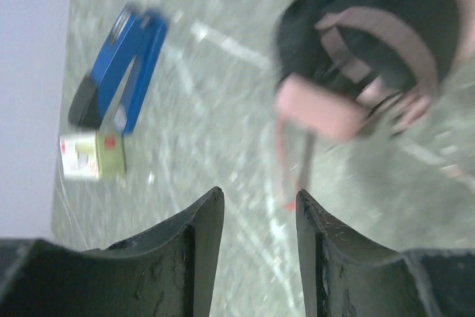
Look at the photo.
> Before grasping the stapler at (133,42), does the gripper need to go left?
Yes.
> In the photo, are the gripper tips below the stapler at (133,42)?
Yes.
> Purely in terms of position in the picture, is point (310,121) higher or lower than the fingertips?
Higher.
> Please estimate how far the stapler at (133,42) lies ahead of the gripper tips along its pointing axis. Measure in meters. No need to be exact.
Approximately 0.18 meters.
